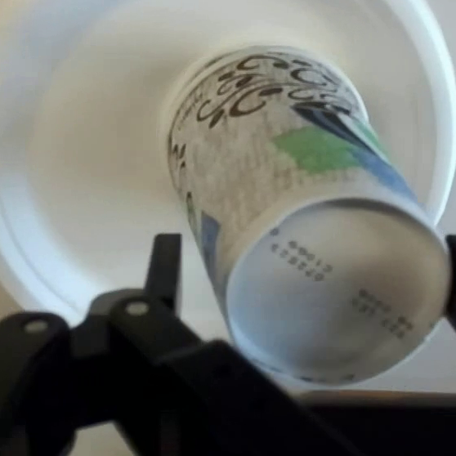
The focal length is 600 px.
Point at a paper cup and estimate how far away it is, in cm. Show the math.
Pixel: (324, 252)
Edges: (202, 254), (399, 174)
Apparent size = sqrt((399 - 202)**2 + (254 - 174)**2) = 213 px
Actual size ~ 5.9 cm
Depth = focal length * actual size / apparent size = 600 * 5.9 / 213 = 16.6 cm
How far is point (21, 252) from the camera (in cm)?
28.2
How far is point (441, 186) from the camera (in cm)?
27.5
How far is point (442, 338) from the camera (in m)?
0.33
